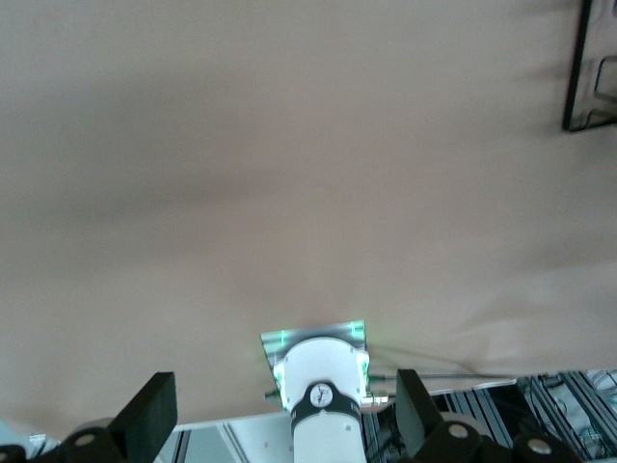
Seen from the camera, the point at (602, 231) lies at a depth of 60 cm.
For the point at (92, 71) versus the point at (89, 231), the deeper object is the point at (89, 231).
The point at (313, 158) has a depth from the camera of 50 cm.
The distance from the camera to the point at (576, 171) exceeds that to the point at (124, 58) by 12 cm.
